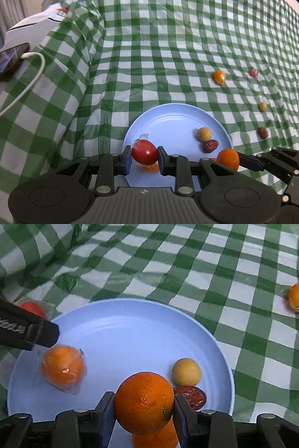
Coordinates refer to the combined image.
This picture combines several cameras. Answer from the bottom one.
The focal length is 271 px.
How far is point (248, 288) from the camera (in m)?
0.341
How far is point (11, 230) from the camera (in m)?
0.291
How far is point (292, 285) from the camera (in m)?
0.320
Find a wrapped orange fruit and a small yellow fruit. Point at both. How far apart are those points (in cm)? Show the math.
Wrapped orange fruit: at (61, 365), depth ~ 22.4 cm
Small yellow fruit: at (186, 371), depth ~ 23.5 cm
Gap in the image plane ~ 10.8 cm
Depth gap = 23.5 - 22.4 = 1.1 cm
Straight-line distance = sqrt(gap in the image plane**2 + depth gap**2) = sqrt(10.8**2 + 1.1**2) = 10.9 cm
